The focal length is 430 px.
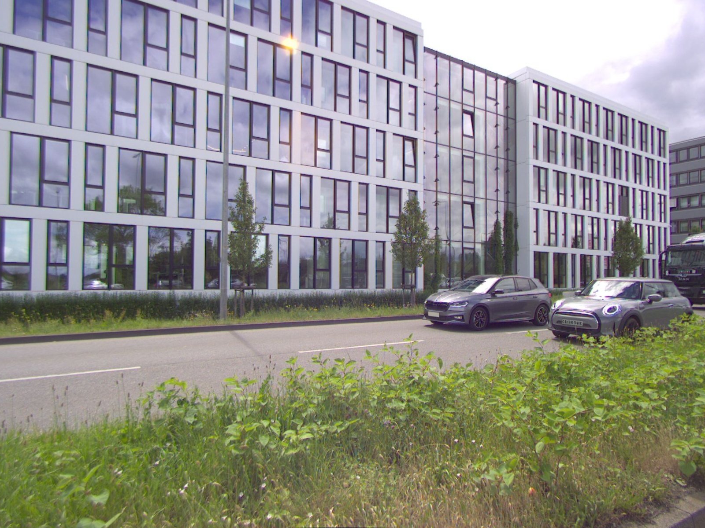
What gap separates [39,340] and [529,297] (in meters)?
12.0

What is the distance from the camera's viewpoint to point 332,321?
12.0 metres

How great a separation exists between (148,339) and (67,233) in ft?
44.0

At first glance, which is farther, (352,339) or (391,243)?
(391,243)

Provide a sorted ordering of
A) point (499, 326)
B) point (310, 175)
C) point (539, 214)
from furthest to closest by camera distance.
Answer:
point (539, 214) > point (310, 175) > point (499, 326)

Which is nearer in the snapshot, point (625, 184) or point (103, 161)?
point (103, 161)

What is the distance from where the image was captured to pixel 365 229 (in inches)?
1091

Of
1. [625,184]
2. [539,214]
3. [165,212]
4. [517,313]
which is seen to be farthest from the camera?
[625,184]

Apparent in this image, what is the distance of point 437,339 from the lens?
9.33 m

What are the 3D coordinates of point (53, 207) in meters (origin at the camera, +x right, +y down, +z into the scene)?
(-13.14, -2.37, 18.85)

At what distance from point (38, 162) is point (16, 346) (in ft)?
47.6

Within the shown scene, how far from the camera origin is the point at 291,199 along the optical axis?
2501 cm

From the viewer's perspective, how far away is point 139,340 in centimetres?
856

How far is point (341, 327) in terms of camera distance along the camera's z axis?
11066mm

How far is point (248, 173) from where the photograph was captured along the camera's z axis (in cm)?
2369

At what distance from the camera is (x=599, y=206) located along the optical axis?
42656mm

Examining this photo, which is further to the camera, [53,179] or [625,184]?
[625,184]

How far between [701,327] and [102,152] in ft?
73.0

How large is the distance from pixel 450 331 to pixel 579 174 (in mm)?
37688

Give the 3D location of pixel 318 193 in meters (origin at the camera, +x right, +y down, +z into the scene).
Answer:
(-2.04, -4.07, 25.99)

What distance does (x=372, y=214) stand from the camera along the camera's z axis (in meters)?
28.1

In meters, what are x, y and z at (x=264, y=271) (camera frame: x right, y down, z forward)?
(-4.95, 0.39, 24.28)

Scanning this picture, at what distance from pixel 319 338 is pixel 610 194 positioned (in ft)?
146
